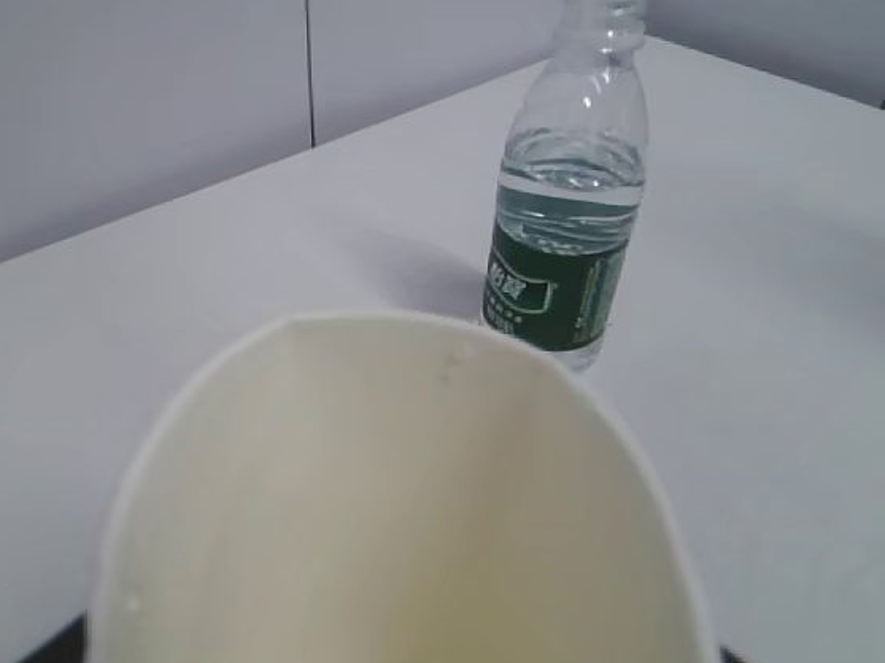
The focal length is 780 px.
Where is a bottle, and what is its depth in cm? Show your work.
Position in the image: (572, 166)
Edges: (501, 167), (642, 190)
Apparent size = √((642 - 501)² + (190 - 167)²) = 143 px
True size ≈ 5.4 cm
Depth = focal length · true size / apparent size = 780 · 5.4 / 143 = 29.5 cm
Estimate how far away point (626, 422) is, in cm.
35.5
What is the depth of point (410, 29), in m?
0.595
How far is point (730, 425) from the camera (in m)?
0.357
